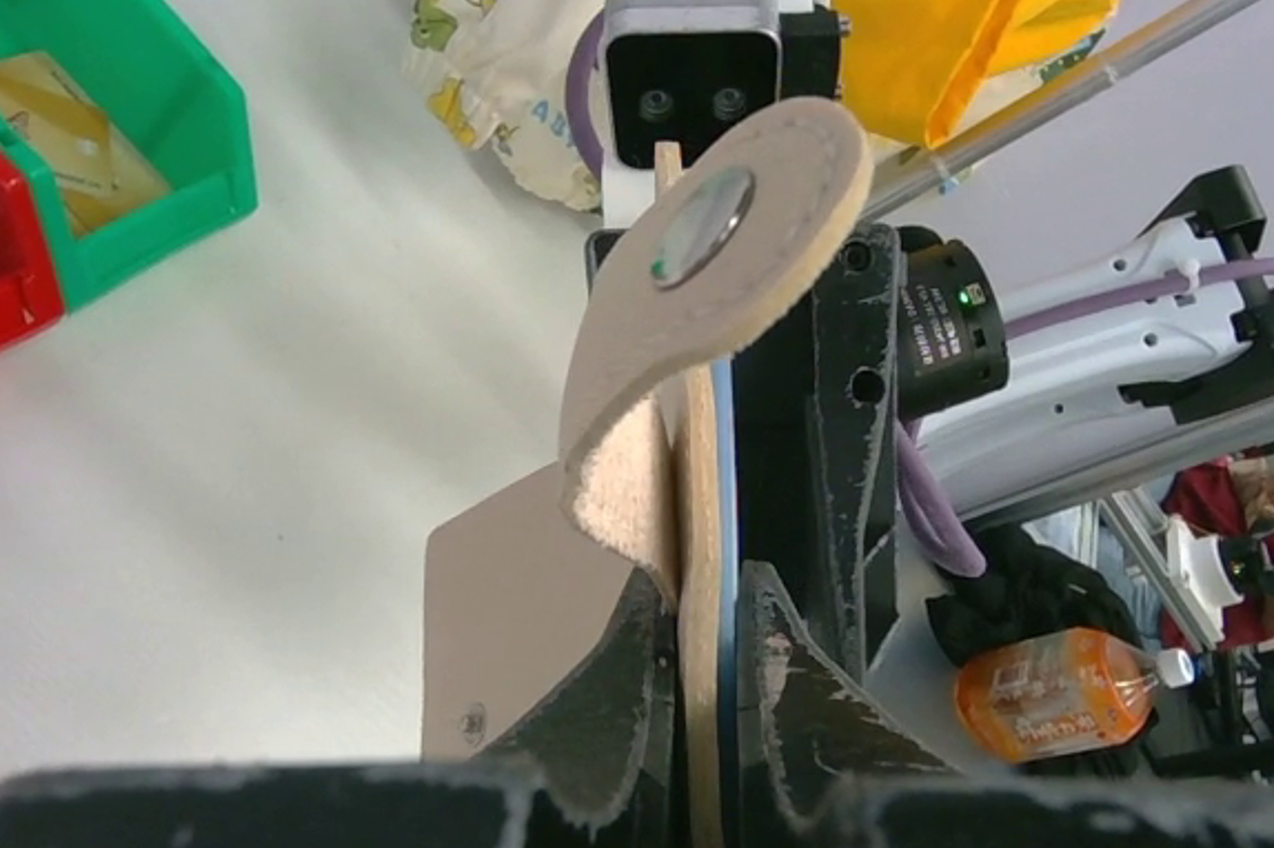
wondering how long the orange bottle at column 1057, row 693 is
Roughly is fine. -> Roughly 21 centimeters.
Can the hand, opened 5.2 centimeters, get around the orange bottle at column 1057, row 693? -> No.
